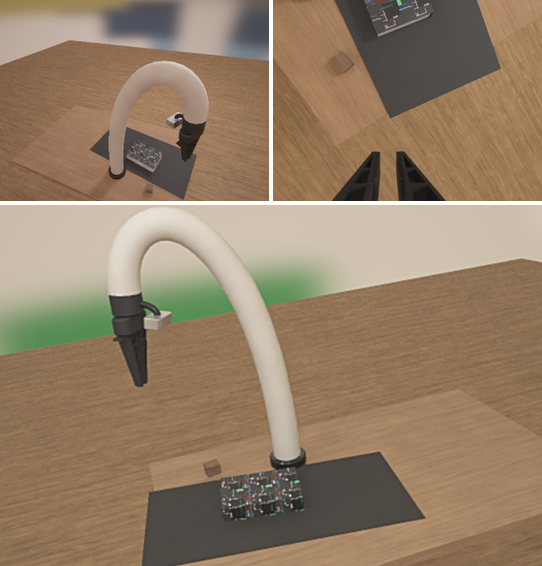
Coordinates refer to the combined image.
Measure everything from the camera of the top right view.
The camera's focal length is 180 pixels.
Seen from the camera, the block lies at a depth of 36.1 centimeters.
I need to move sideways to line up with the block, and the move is 9.0 centimeters left.
